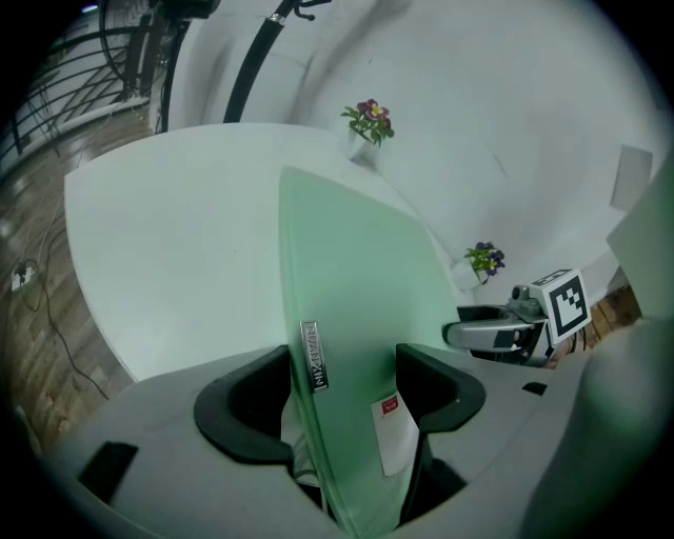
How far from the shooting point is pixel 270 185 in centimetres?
17.9

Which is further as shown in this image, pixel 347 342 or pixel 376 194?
pixel 376 194

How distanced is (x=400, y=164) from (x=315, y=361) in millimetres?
539

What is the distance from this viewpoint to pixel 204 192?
4.89 inches

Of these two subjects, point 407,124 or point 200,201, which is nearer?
point 200,201

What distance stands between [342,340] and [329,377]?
0.85 inches

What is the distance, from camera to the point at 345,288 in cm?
10.1

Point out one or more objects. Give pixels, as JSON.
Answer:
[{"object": "folder", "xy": [354, 274]}]

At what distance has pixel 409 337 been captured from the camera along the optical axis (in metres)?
0.110

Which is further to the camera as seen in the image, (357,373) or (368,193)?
(368,193)

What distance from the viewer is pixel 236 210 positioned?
0.139 m

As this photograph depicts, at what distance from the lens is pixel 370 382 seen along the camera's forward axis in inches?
3.29

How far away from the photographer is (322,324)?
0.277 ft

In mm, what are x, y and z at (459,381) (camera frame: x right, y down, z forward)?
(40, 38, 40)

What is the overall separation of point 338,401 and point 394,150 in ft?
1.846

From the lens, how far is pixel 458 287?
0.413 meters

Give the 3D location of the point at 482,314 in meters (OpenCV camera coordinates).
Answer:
(0.215, 0.071, 0.191)

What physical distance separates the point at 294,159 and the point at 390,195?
0.930 feet
